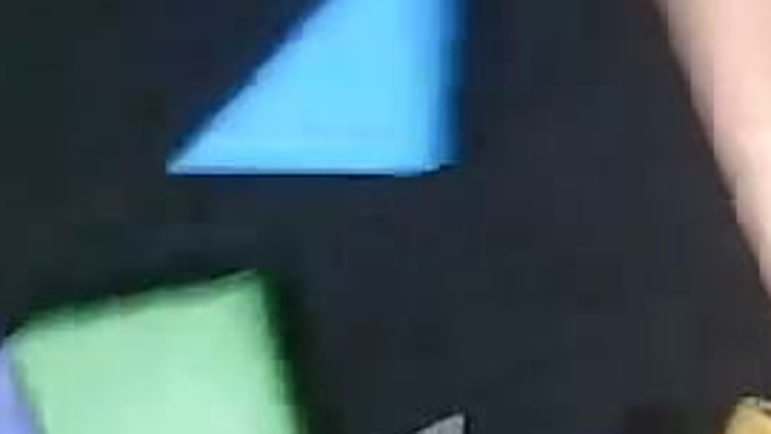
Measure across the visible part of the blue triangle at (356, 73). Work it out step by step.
True size ≈ 2.6 cm
Opposite edges: (301, 21), (448, 160)
Size in pixels = √((448 − 301)² + (160 − 21)²) = 202 px
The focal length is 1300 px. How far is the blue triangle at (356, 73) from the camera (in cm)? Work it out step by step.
Depth = focal length × true size / size in pixels = 1300 × 2.6 / 202 = 16.7 cm
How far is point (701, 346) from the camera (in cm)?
18.6
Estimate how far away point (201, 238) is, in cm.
18.4
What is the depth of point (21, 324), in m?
0.189
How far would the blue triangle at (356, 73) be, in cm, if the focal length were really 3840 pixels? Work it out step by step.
Depth = focal length × true size / size in pixels = 3840 × 2.6 / 202 = 49.4 cm
